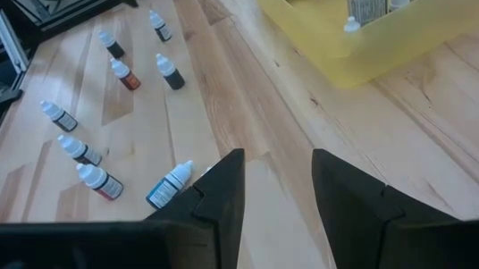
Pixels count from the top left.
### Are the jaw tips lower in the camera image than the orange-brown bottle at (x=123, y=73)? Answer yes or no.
Yes.

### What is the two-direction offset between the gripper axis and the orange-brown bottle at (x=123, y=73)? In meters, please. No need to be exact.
Left by 0.18 m, down by 0.03 m.

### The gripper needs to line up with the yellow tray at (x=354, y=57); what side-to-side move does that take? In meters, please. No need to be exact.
Right by 0.07 m.

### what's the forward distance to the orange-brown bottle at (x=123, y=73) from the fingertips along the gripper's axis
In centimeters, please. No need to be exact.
27 cm.

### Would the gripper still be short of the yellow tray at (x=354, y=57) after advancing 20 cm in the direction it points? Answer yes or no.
No.

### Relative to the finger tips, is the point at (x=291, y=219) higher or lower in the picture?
Lower.

